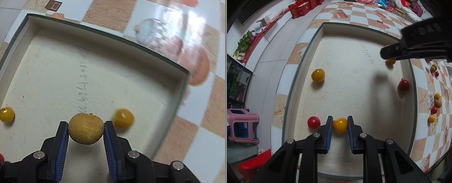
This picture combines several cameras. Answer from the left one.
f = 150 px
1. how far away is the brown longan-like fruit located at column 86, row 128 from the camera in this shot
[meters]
0.105m.
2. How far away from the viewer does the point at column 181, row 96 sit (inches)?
5.0in.
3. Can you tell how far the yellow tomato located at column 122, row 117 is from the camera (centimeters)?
14.2cm.
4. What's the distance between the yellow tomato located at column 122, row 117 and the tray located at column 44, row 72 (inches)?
4.4in.
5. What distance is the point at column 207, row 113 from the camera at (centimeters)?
15.2cm.
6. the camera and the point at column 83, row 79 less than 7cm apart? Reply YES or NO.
NO.
